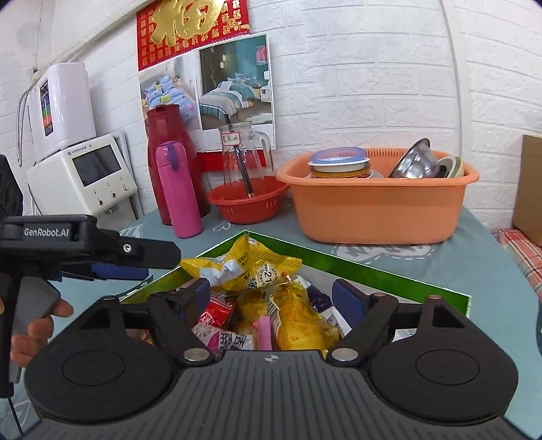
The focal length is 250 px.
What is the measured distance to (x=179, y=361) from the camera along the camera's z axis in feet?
0.174

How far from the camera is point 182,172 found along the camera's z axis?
45.6cm

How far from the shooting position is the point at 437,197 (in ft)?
0.941

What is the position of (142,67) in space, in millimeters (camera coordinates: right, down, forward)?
(-384, -449, 564)

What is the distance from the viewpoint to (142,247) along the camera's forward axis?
138 mm

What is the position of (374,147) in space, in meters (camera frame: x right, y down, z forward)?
(0.228, -0.167, 0.523)

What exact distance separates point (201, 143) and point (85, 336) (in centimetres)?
61.9

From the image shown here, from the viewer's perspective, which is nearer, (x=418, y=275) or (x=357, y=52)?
(x=418, y=275)

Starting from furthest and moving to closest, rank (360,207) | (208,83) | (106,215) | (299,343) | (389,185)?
(106,215) → (208,83) → (360,207) → (389,185) → (299,343)

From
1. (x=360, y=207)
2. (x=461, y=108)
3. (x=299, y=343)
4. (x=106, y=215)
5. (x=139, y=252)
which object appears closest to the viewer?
(x=139, y=252)

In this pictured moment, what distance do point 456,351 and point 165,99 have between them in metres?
0.734

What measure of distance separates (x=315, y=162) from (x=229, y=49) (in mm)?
355

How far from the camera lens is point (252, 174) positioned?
572 mm

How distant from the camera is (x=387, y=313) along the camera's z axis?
0.248 feet

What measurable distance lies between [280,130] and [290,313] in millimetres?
475

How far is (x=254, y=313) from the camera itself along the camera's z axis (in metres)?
0.206

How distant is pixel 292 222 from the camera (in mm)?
498

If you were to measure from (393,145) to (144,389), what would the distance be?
59.3 centimetres

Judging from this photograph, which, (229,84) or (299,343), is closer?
(299,343)

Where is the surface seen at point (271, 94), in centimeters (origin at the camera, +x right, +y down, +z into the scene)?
(-0.3, -27.9, 51.2)

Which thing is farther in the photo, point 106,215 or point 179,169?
point 106,215

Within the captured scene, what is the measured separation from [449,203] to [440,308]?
289 mm

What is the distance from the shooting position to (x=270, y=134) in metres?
0.547
